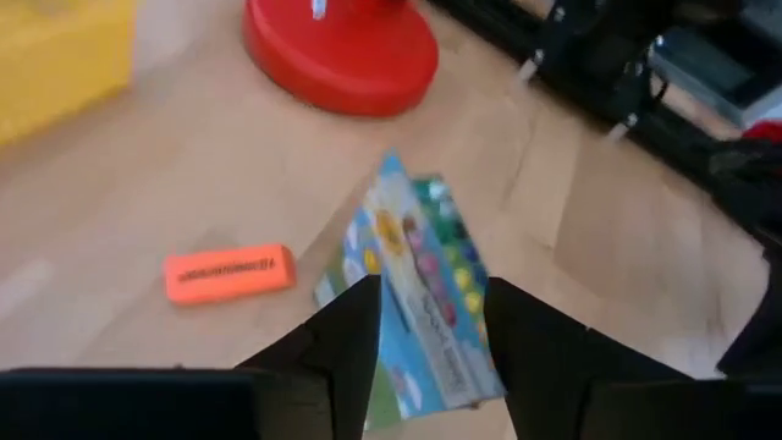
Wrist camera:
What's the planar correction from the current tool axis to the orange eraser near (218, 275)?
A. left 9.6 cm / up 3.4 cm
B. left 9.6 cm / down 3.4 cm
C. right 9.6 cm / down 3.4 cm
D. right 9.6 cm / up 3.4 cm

B

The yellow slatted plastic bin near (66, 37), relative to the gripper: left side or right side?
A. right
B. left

B

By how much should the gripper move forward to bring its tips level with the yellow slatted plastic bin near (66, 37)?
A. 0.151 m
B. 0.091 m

B

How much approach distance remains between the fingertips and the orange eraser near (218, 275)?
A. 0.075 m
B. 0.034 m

A

